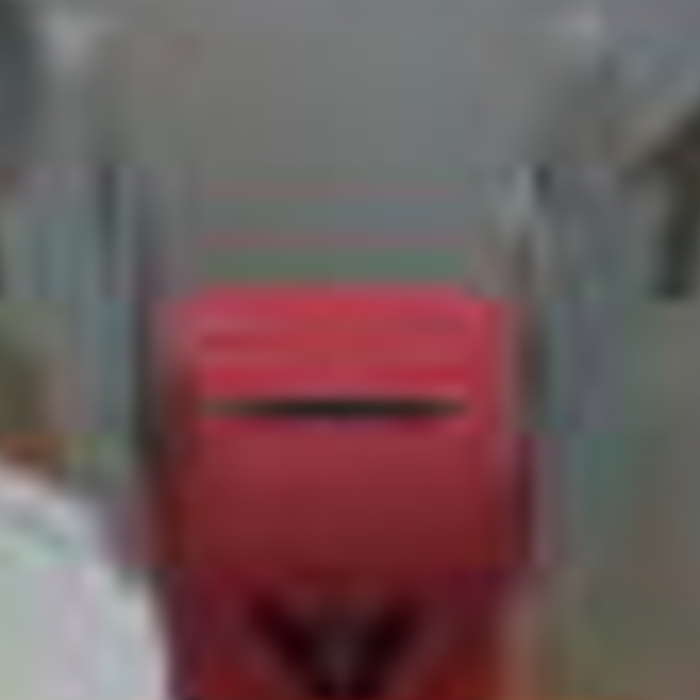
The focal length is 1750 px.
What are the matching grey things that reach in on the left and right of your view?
Gripper fingers
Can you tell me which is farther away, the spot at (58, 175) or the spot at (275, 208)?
the spot at (275, 208)
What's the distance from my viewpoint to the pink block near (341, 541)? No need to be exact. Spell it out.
eighteen centimetres
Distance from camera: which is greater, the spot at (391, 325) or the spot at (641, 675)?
the spot at (641, 675)
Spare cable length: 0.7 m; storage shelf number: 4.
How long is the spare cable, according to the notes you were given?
The spare cable is 0.7 m long.
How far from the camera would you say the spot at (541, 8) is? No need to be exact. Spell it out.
forty-three centimetres
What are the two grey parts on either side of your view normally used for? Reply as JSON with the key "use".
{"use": "gripping and holding objects"}
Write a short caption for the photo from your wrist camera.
Red object with black markings between gripper fingers
